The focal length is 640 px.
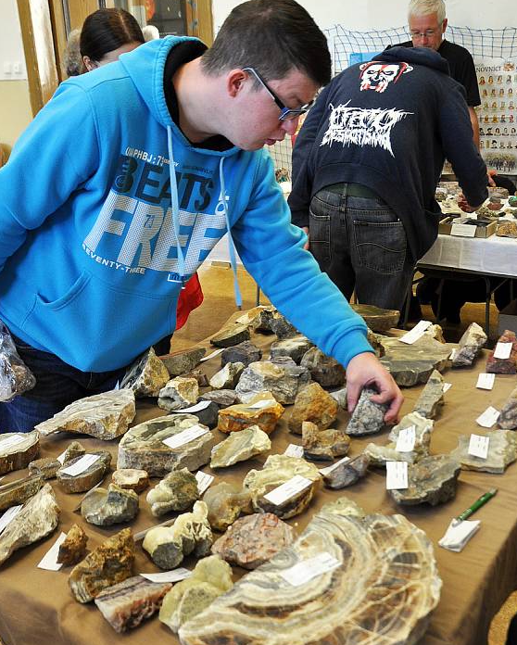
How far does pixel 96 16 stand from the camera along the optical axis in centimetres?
267

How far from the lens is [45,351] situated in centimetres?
154

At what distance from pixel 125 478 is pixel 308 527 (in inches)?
16.2

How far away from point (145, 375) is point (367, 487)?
0.63 meters

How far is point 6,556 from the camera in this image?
1.10m

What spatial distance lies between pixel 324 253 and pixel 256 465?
1.59 metres

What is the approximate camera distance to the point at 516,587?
4.04 ft

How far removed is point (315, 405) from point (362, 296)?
4.43ft

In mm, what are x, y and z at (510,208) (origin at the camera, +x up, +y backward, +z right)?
(635, -3569, 1399)

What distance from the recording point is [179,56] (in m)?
1.36

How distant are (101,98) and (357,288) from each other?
1.77 metres

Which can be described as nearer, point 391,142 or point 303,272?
point 303,272

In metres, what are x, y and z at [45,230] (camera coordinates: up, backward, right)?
(0.20, -1.40, -0.47)

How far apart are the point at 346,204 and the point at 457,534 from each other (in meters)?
1.73

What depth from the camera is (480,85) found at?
196 inches

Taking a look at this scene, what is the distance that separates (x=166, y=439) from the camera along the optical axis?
141 cm

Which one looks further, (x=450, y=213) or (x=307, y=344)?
(x=450, y=213)

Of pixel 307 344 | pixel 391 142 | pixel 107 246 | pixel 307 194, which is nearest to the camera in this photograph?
pixel 107 246

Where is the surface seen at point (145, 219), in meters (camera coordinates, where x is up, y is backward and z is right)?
(0.23, -1.40, -0.25)

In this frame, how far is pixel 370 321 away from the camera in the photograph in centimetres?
214

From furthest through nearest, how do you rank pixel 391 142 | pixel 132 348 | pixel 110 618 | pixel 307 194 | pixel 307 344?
1. pixel 307 194
2. pixel 391 142
3. pixel 307 344
4. pixel 132 348
5. pixel 110 618

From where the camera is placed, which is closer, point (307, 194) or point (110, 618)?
point (110, 618)

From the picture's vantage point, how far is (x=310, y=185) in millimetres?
2971
